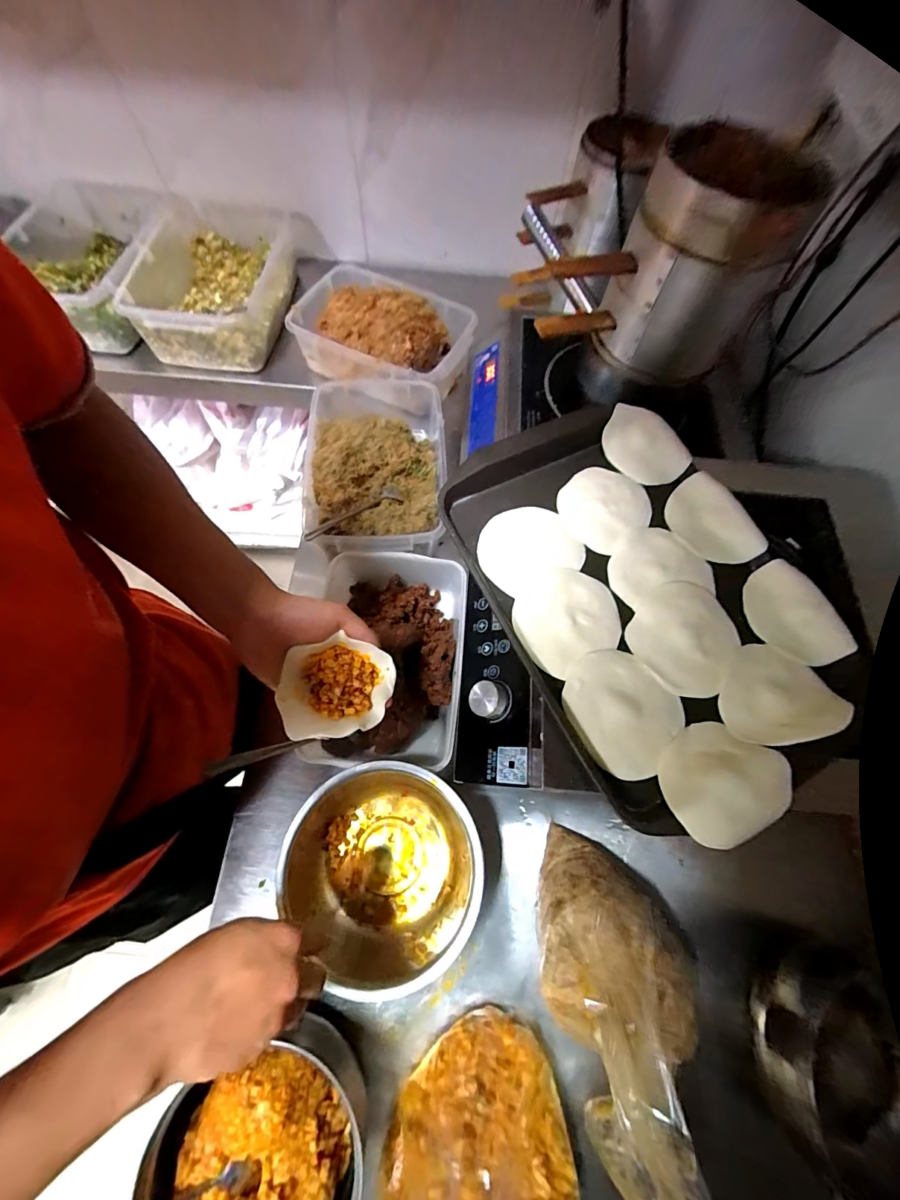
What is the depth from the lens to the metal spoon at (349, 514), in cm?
62.3
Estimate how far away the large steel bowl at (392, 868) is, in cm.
48.5
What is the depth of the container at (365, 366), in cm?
77.3
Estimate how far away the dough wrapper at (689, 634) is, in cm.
43.4
